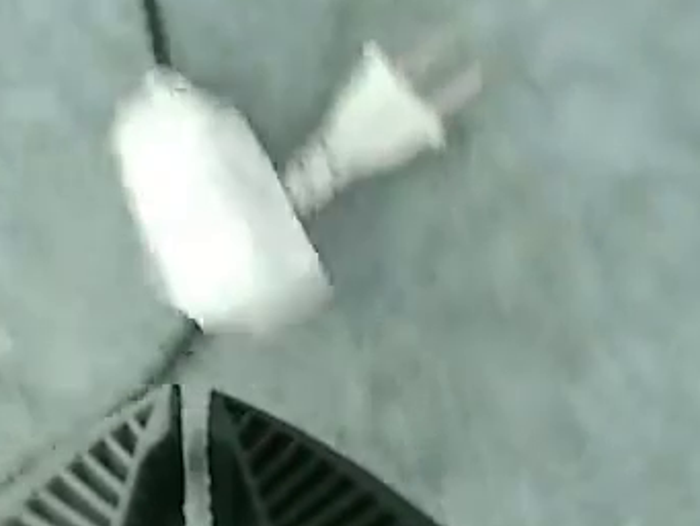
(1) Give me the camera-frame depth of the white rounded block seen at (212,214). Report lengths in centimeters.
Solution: 18.5cm
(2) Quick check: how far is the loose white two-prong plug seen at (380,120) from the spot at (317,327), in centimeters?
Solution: 5.0cm
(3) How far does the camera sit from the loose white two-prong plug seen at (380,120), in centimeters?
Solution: 21.4cm
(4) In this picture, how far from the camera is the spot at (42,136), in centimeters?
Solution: 22.8cm
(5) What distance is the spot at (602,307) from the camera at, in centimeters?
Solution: 21.5cm
